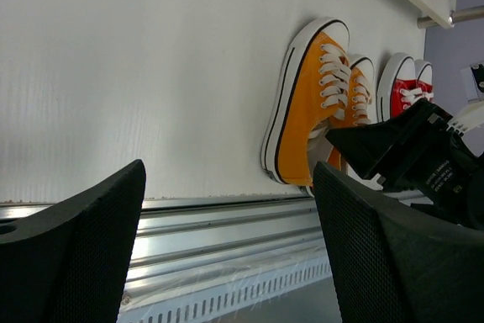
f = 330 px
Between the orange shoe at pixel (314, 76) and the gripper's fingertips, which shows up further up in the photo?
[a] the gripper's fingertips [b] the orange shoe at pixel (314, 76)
b
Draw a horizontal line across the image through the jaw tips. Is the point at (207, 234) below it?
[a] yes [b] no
a
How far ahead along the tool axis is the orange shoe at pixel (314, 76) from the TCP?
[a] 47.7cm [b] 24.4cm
b
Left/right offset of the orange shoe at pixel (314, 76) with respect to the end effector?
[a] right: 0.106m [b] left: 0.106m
a
